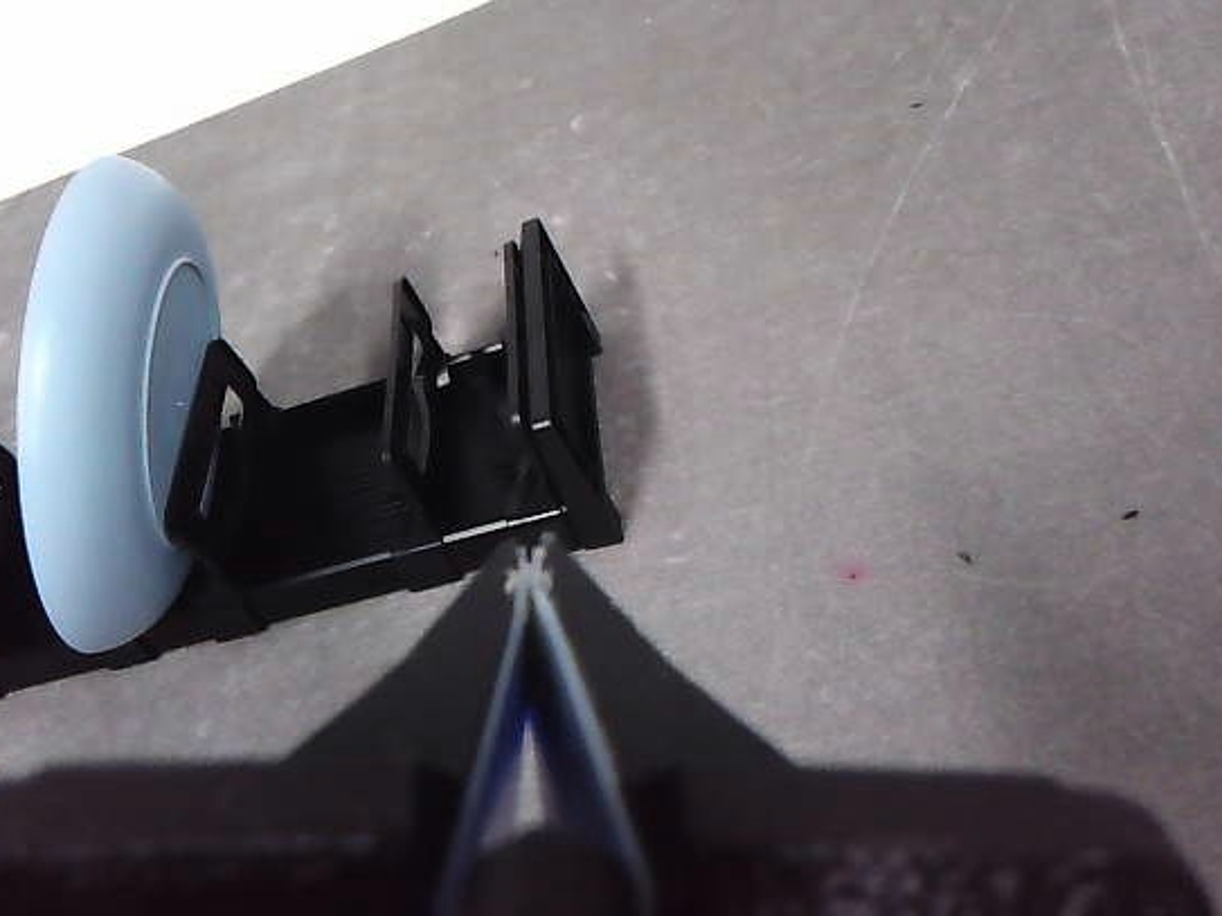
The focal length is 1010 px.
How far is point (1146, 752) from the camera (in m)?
0.289
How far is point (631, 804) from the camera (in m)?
0.072
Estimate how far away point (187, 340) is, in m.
0.427
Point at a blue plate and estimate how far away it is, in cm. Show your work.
Pixel: (120, 325)
Edge pixels: (79, 648), (143, 166)
Size in the image = √((143 - 79)² + (648 - 166)²) = 486 px
Actual size ≈ 18.1 cm
Distance = focal length · actual size / size in the image = 1010 · 18.1 / 486 = 37.6 cm
